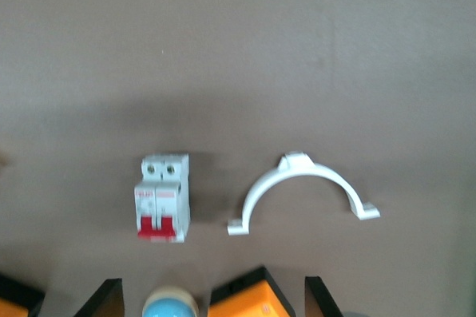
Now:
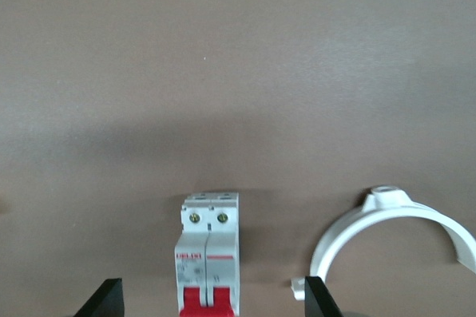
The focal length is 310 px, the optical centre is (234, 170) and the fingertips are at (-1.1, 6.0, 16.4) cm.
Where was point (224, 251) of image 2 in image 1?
[168, 190]
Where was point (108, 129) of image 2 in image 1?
[90, 103]
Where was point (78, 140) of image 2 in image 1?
[67, 111]
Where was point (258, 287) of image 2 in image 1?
[203, 226]
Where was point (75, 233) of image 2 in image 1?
[65, 182]
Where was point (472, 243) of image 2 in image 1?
[354, 196]
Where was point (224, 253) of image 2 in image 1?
[167, 191]
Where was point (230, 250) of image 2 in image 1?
[172, 189]
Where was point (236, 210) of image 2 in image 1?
[182, 165]
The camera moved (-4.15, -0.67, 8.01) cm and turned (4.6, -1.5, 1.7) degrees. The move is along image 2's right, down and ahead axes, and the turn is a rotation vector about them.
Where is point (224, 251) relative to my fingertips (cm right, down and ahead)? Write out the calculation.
In image 1: (168, 190)
Lens distortion: small
Corrected for the turn = (168, 190) rotated by (-4.6, 1.5, -1.7) degrees = (177, 217)
Parallax in x = 177 − 224 = -47 px
Pixels from centre = 177 − 234 = -57 px
Depth = (focal length × move right − pixels from centre × move ahead) ÷ parallax = (310 × (-4.15) − (-57) × 8.01) ÷ (-47) = (-1286.5 − (-456.57)) ÷ (-47) = -829.93 ÷ (-47) = 17.7 cm
Right of the camera = (x − centre x) × depth ÷ focal length = (224 − 234) × 17.7 ÷ 310 = -0.6 cm
Down from the camera = (y − centre y) × depth ÷ focal length = (251 − 170) × 17.7 ÷ 310 = 4.6 cm
Offset = (right, down, depth) − fingertips = (-0.6, 4.6, 17.7) − (-1.1, 6.0, 16.4) = (0.5, -1.4, 1.3) cm
Is that point where the fingertips would close? maybe
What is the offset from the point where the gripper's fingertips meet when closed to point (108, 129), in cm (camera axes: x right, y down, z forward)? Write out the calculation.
In image 1: (90, 103)
Lens distortion: small
Corrected for the turn = (90, 103) rotated by (-4.6, 1.5, -1.7) degrees = (100, 133)
Parallax in x = 100 − 108 = -8 px, too small to triangulate
Depth ≈ 22.9 cm
Right of the camera = (x − centre x) × depth ÷ focal length = (108 − 234) × 22.9 ÷ 310 = -9.3 cm
Down from the camera = (y − centre y) × depth ÷ focal length = (129 − 170) × 22.9 ÷ 310 = -3.0 cm
Offset = (right, down, depth) − fingertips = (-9.3, -3.0, 22.9) − (-1.1, 6.0, 16.4) = (-8.2, -9.0, 6.5) cm
Is that point where the fingertips would close? no
